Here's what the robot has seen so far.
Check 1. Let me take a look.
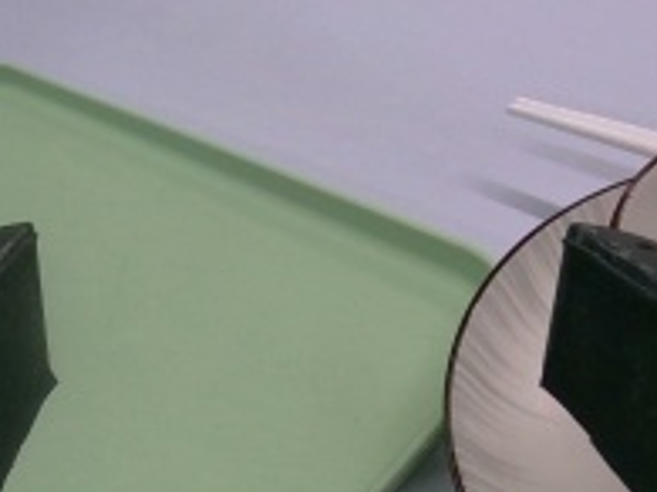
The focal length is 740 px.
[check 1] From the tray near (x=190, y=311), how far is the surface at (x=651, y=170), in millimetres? roughly 155 mm
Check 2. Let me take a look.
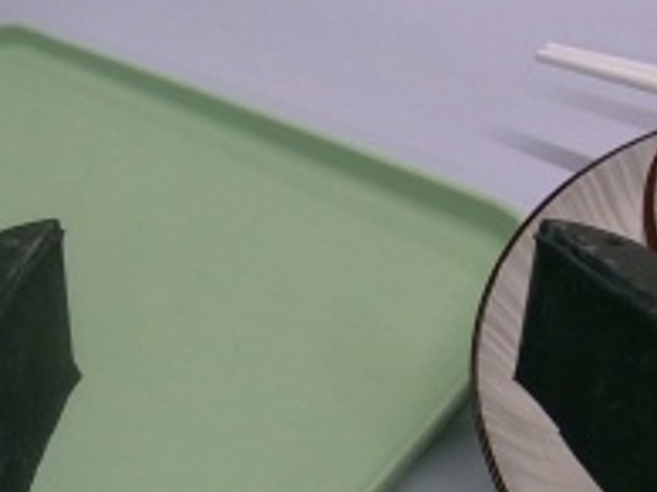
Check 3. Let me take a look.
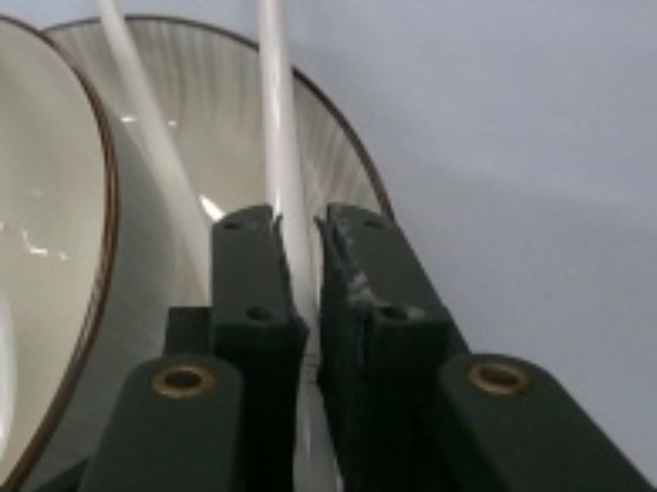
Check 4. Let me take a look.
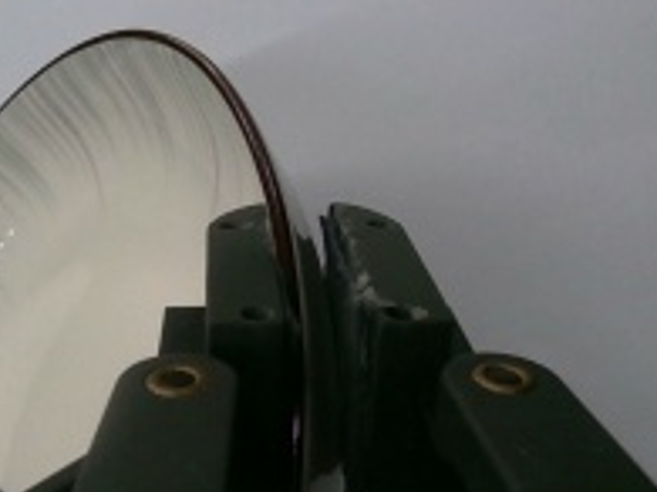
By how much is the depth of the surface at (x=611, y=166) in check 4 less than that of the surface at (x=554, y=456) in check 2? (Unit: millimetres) 34 mm
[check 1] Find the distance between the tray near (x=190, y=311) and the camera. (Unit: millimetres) roughly 259 mm
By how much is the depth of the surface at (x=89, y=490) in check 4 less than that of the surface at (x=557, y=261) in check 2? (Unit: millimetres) 47 mm
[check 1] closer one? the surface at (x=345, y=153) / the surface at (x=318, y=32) the surface at (x=345, y=153)
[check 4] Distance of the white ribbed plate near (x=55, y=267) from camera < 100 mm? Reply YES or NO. NO
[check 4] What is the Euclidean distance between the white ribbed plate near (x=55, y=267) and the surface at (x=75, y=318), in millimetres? roughly 15 mm
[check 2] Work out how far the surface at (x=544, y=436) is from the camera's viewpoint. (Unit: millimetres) roughly 178 mm
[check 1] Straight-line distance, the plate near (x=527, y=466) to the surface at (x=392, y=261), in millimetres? roughly 94 mm
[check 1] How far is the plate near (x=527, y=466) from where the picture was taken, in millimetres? roughly 184 mm
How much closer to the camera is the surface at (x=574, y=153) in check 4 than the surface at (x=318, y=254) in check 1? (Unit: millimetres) 123 mm
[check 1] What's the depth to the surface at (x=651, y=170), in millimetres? roughly 168 mm
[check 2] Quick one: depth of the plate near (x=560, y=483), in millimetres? roughly 169 mm
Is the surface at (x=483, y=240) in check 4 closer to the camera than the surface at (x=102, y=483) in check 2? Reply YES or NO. YES
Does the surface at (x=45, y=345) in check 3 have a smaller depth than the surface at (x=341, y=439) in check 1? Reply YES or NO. YES
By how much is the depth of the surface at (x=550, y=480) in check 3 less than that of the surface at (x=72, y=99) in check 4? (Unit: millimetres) 116 mm
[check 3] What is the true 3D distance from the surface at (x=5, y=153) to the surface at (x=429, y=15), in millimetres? roughly 113 mm
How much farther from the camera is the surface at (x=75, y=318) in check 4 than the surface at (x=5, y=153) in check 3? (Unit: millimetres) 41 mm
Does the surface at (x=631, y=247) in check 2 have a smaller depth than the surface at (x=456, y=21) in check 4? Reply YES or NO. YES
